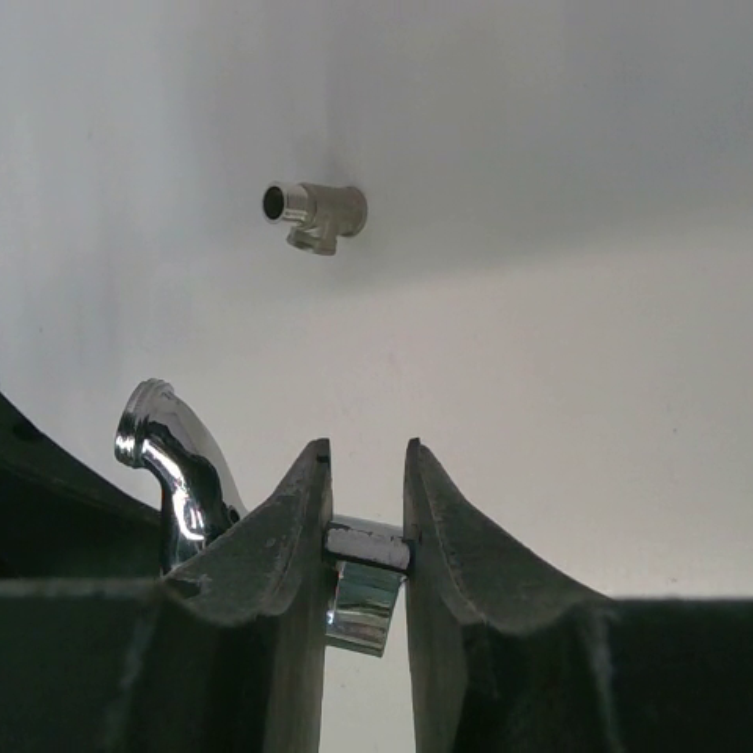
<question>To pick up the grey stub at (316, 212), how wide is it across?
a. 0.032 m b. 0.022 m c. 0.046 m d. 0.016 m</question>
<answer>a</answer>
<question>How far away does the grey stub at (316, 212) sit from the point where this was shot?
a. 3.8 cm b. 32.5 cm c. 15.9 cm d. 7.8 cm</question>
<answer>b</answer>
